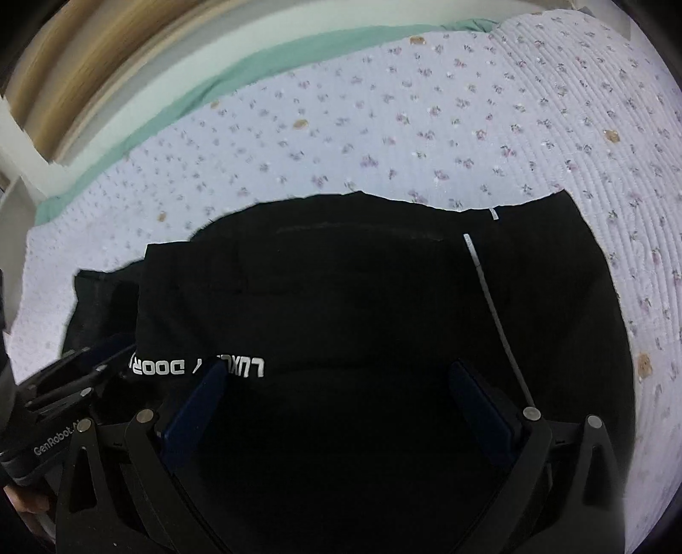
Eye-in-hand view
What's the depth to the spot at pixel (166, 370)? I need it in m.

0.108 m

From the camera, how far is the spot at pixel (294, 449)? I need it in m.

0.090 m

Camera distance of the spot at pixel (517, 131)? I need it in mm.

170 mm

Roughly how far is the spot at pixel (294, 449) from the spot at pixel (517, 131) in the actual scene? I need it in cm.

29.1 cm

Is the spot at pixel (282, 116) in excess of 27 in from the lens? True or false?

False

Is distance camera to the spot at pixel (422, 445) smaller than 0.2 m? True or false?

True

